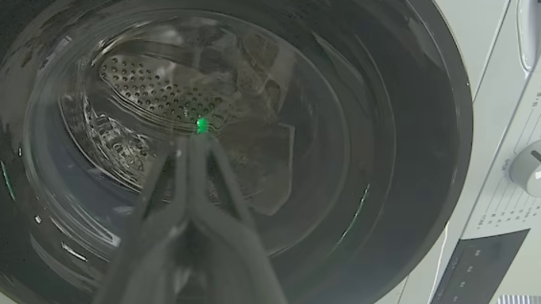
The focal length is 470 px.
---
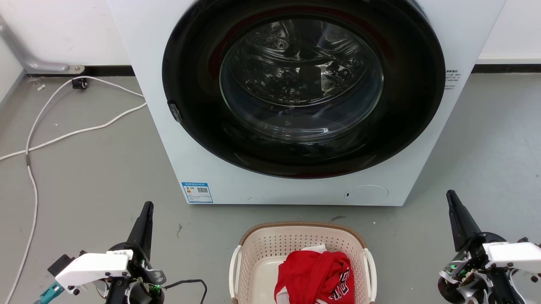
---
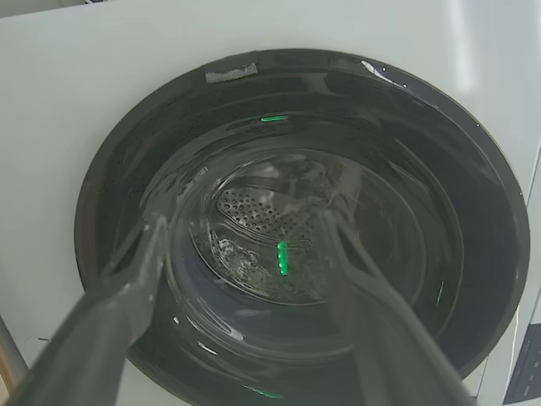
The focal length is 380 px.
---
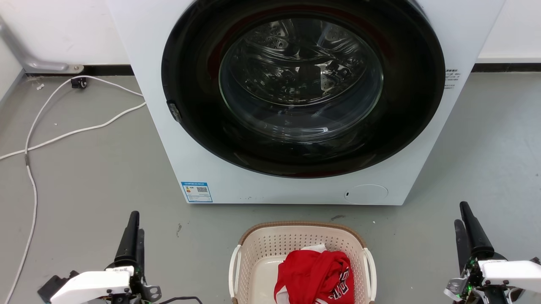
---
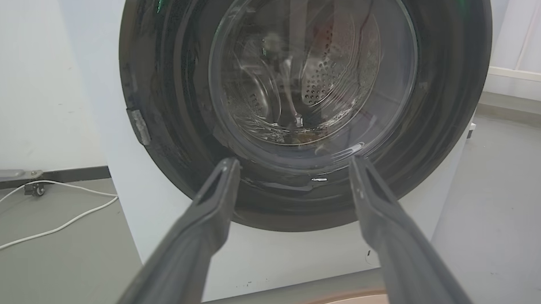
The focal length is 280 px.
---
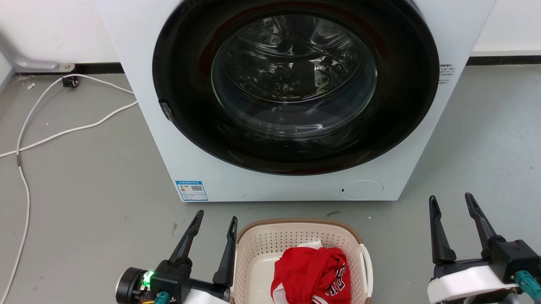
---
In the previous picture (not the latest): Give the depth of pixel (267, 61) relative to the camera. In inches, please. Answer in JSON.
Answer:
{"value_in": 17.3}
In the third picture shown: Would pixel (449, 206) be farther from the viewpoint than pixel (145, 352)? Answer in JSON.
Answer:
{"value": false}
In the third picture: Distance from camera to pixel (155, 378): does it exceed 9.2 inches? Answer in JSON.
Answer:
{"value": true}
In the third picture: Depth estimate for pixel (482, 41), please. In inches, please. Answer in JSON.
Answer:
{"value_in": 13.9}
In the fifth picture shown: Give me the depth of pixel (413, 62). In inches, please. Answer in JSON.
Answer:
{"value_in": 15.8}
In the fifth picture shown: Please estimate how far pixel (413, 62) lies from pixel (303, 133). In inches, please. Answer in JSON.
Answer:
{"value_in": 8.4}
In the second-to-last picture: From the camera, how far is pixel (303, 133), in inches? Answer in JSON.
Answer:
{"value_in": 20.0}
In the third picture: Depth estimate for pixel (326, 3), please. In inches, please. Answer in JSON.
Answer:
{"value_in": 13.6}
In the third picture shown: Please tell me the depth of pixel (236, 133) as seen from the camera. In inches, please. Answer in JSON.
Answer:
{"value_in": 14.9}
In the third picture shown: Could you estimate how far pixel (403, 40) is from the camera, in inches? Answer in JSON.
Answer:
{"value_in": 13.9}
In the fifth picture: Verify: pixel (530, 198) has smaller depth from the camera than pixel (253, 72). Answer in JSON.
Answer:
{"value": false}
